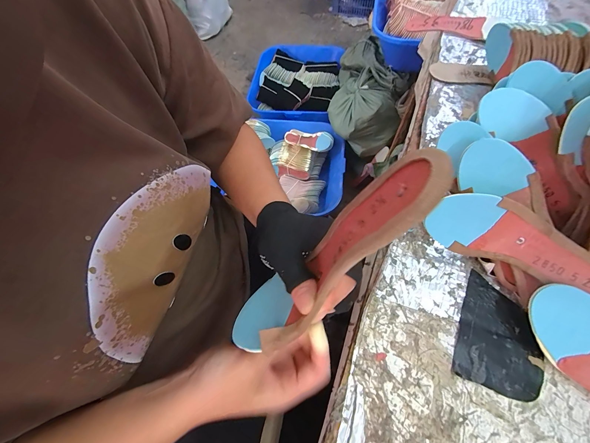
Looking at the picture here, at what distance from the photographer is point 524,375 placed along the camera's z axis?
0.822 ft

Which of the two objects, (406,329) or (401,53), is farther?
(401,53)

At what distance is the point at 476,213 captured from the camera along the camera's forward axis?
0.27 metres

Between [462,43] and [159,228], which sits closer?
[159,228]

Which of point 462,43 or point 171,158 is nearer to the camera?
point 171,158

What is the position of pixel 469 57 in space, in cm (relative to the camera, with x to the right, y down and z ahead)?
(34.4, -32.3, 50.9)

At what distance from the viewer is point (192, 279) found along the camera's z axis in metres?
0.35

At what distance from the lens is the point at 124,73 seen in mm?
203

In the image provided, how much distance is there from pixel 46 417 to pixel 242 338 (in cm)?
18.7

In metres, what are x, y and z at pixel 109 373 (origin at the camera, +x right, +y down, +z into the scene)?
(-0.170, 0.139, 0.236)

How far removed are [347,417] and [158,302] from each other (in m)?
0.21

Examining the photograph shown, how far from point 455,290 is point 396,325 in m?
0.08

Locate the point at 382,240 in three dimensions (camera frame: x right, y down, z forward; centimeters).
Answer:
(4.1, 0.9, 12.2)

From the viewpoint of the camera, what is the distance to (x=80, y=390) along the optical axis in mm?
229

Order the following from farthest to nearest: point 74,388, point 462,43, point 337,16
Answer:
point 337,16, point 462,43, point 74,388

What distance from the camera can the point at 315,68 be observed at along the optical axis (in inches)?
60.97

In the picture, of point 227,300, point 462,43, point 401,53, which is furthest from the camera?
point 401,53

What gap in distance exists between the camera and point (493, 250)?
0.931 feet

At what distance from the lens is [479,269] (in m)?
0.30

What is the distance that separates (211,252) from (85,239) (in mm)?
193

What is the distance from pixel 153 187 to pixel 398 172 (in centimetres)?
19.8

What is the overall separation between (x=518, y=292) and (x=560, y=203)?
113mm

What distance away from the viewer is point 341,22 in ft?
7.12
